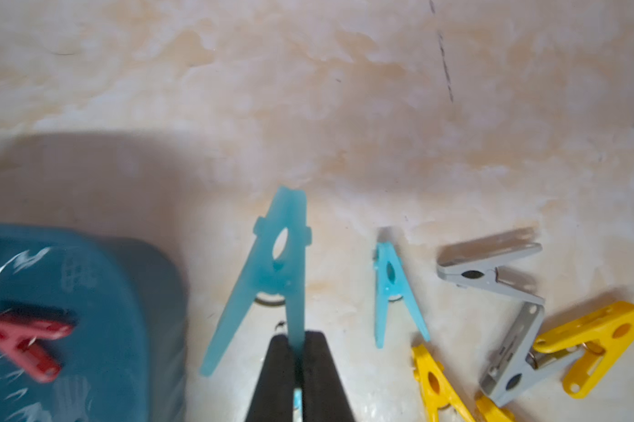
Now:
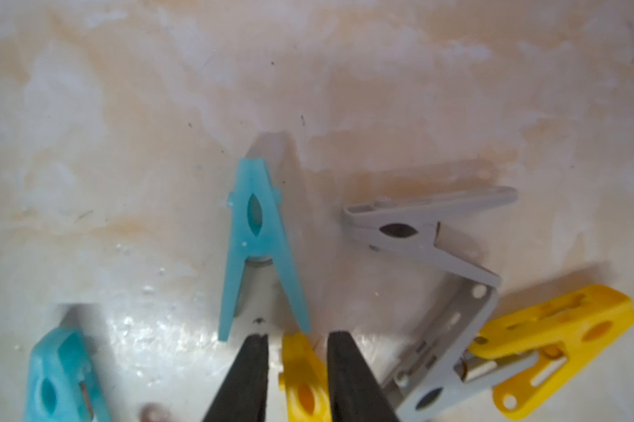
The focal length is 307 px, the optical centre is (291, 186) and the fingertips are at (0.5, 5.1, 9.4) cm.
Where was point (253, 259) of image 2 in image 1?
[391, 298]
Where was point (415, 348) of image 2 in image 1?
[498, 351]
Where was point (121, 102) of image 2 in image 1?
[312, 220]
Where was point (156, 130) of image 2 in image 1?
[329, 232]
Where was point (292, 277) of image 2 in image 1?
[415, 308]
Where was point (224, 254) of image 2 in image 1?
[372, 297]
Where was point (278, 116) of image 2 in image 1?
[392, 217]
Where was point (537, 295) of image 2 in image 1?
[580, 311]
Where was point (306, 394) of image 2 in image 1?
[433, 381]
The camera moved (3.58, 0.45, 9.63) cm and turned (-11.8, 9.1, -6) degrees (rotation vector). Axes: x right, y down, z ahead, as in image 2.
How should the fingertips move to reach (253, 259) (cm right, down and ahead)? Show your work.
In image 1: (391, 298)
Lens distortion: small
With the camera's turn undone = (391, 298) rotated by (11.8, -9.1, 6) degrees = (328, 234)
Shift in x = 328 - 253 = 75 px
Pixels from centre = 328 - 291 = 37 px
Depth = (focal length × move right - pixels from centre × move ahead) / shift = (307 × 3.58 - 37 × 9.63) / 75 = (1099.06 - 356.31) / 75 = 742.75 / 75 = 9.9 cm
Right of the camera ≈ -1.2 cm
Down from the camera ≈ 2.2 cm
From the fingertips = (right, down, depth) - fingertips = (-1.2, 2.2, 9.9) - (0.5, 5.1, 9.4) = (-1.7, -2.9, 0.5) cm
Between the fingers? no
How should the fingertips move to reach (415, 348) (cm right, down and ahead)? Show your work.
In image 1: (498, 351)
Lens distortion: small
With the camera's turn undone = (498, 351) rotated by (11.8, -9.1, 6) degrees = (408, 282)
Shift in y = 282 - 348 = -66 px
Pixels from centre = 282 - 186 = 96 px
Depth = (focal length × move down - pixels from centre × move ahead) / shift = (307 × 0.45 - 96 × 9.63) / (-66) = (138.15 - 924.48) / (-66) = -786.33 / (-66) = 11.9 cm
Right of the camera ≈ 4.8 cm
Down from the camera ≈ 5.9 cm
From the fingertips = (right, down, depth) - fingertips = (4.8, 5.9, 11.9) - (0.5, 5.1, 9.4) = (4.3, 0.8, 2.5) cm
Between the fingers? no
